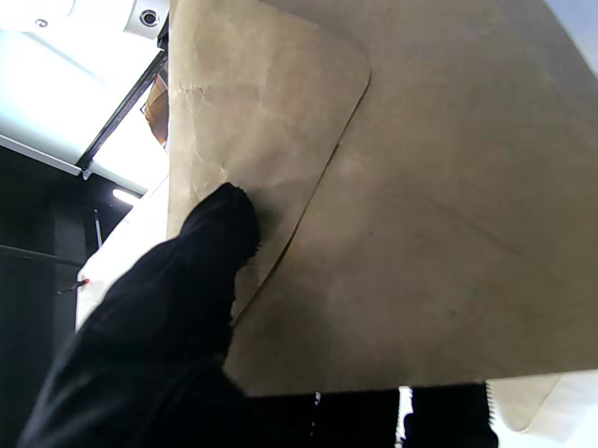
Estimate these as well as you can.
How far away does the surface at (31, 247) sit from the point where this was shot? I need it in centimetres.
283.0
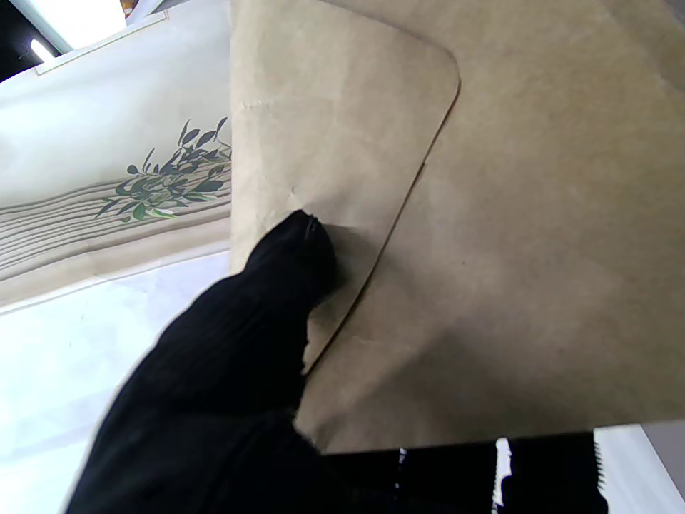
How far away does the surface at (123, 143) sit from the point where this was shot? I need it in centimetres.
90.4
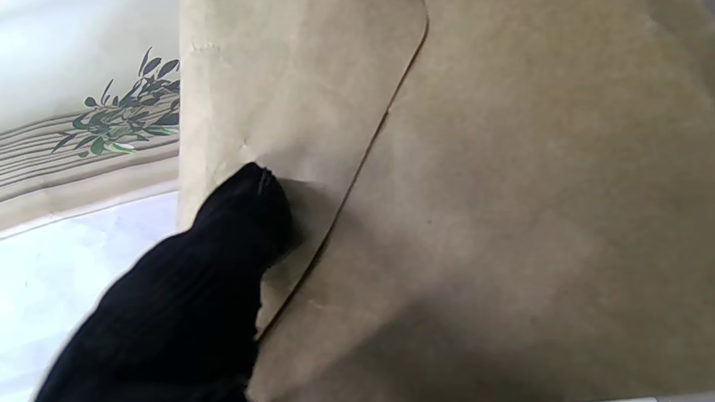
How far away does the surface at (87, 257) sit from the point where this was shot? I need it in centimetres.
54.5
